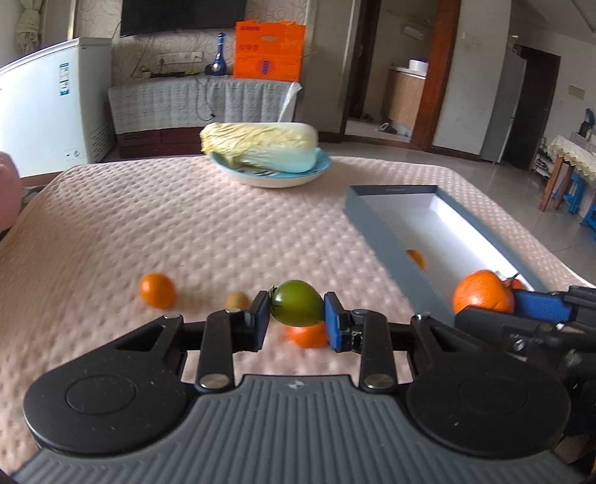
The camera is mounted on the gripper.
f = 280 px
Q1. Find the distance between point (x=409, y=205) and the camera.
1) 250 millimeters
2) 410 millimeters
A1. 2

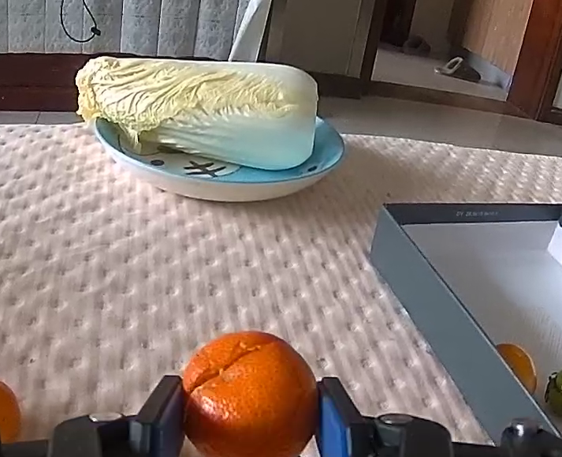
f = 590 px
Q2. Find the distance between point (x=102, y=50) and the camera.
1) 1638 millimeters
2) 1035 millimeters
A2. 1

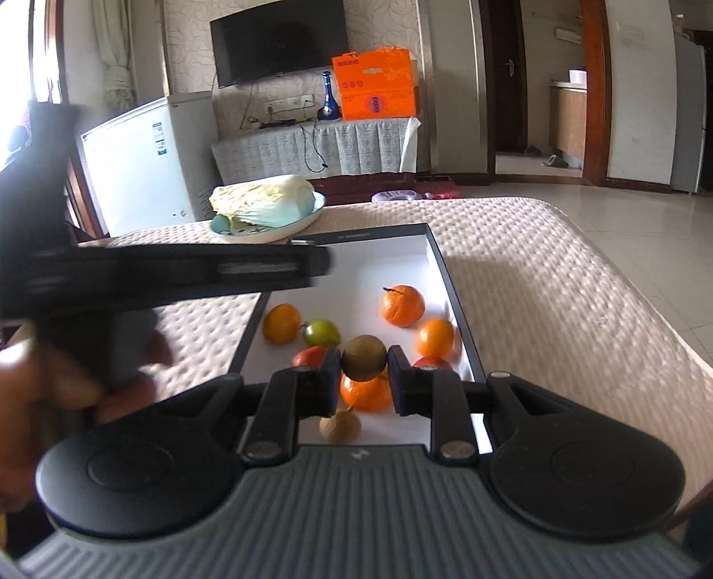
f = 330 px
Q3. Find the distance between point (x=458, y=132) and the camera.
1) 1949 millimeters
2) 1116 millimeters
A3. 1

